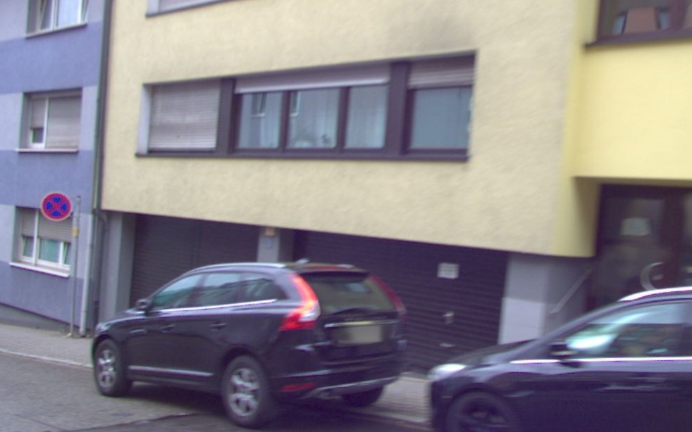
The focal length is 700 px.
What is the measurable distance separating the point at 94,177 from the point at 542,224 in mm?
10758

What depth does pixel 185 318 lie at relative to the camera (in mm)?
7870

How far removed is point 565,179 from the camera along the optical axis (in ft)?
27.6

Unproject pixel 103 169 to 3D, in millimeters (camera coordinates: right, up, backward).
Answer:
(-5117, 956, -15591)

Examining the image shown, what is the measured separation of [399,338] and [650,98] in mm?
4007

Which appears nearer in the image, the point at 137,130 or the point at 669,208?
the point at 669,208

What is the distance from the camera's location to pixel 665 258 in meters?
8.75

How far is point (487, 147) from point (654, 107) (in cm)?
209

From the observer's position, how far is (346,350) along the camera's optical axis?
22.7 feet

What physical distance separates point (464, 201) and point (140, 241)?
862cm

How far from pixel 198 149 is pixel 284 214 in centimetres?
304

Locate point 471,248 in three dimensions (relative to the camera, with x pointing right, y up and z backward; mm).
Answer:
(1783, -444, -9788)

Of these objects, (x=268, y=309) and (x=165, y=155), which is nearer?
(x=268, y=309)

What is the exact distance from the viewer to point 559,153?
8.37 m

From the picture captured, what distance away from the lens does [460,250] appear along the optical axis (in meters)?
9.88

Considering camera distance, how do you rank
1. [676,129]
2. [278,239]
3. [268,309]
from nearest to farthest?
[268,309]
[676,129]
[278,239]

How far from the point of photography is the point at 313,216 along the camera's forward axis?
36.6 feet

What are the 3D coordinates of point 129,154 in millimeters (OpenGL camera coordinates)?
(-4398, 1211, -14989)

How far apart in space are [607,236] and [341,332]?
14.5 feet

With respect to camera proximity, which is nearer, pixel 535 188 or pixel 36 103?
pixel 535 188

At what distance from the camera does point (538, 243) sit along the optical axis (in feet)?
27.8

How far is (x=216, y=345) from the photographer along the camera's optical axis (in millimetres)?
7238

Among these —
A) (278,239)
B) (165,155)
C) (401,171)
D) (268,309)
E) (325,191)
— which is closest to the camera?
(268,309)
